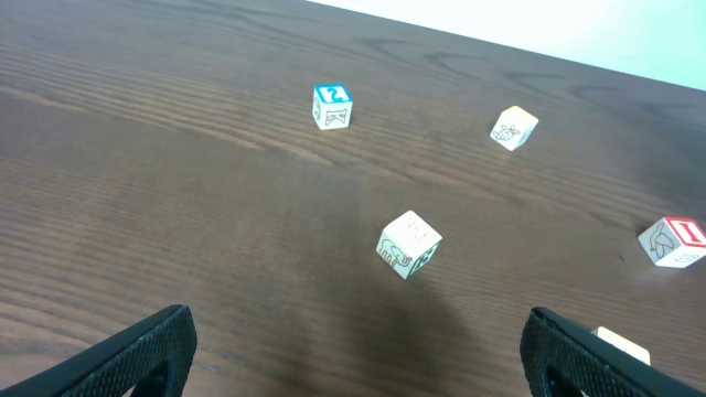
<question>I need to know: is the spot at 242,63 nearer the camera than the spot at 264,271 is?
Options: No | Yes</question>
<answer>No</answer>
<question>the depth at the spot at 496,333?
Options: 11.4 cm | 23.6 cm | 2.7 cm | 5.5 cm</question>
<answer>23.6 cm</answer>
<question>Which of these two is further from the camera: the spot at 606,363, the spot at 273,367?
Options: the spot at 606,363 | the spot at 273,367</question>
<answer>the spot at 273,367</answer>
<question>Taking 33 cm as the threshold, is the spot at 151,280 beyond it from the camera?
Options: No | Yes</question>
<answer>No</answer>
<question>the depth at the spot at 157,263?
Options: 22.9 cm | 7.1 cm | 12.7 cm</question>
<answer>22.9 cm</answer>
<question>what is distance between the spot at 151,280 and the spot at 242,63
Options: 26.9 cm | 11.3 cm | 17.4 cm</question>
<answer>26.9 cm</answer>
